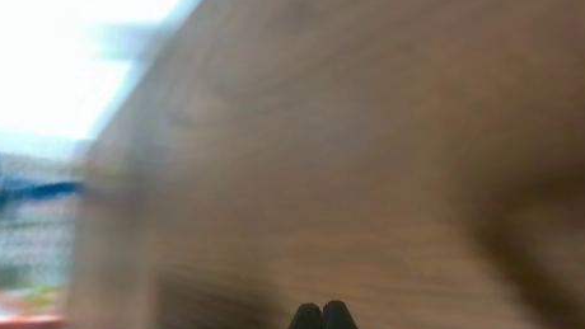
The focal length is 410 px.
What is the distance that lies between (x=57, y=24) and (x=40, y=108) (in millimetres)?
337

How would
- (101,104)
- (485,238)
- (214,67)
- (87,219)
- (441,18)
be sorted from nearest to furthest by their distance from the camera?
(485,238) < (441,18) < (214,67) < (101,104) < (87,219)

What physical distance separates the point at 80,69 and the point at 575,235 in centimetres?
63.9

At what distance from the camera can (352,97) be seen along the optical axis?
0.17 m

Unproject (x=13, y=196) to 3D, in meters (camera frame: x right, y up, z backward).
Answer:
(-0.611, -0.071, -0.931)

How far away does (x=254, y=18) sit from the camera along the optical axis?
270 mm

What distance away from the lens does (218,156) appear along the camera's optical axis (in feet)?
0.94

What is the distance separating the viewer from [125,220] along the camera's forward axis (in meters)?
0.51

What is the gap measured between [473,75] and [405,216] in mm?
49

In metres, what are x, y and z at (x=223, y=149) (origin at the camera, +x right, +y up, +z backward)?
(-0.046, 0.010, -0.281)

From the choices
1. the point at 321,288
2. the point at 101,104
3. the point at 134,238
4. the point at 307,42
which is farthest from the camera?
the point at 101,104

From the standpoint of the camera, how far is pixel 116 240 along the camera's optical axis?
54.0 cm

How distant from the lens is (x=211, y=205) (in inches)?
11.15

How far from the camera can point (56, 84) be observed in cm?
66.0

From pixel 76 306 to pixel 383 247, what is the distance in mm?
778

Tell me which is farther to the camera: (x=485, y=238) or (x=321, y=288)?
(x=321, y=288)

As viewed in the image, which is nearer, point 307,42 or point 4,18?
point 307,42

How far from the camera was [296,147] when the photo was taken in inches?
7.93

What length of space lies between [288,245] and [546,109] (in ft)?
0.41

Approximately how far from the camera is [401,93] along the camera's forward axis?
147mm

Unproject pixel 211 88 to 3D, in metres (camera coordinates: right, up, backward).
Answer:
(-0.060, 0.057, -0.319)

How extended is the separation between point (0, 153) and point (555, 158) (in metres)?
1.08

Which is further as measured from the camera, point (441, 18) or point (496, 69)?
point (441, 18)
